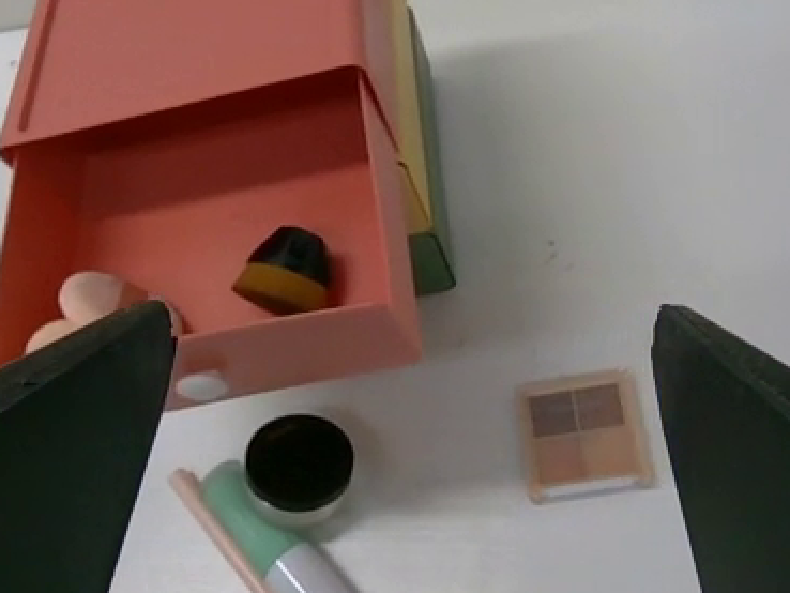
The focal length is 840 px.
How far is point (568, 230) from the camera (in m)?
0.560
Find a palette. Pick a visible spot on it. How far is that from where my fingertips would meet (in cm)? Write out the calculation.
Where the fingertips would meet: at (407, 324), depth: about 14.9 cm
Palette: at (581, 424), depth: about 48.1 cm
Ahead = object depth - fingertip depth = 48.1 - 14.9 = 33.2 cm
Right of the fingertips: about 8.6 cm
Down from the fingertips: about 10.0 cm
Total distance = sqrt(ahead^2 + right^2 + down^2) = sqrt(33.2^2 + 8.6^2 + 10.0^2) = 35.7 cm
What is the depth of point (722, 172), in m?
0.558
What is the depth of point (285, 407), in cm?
53.7
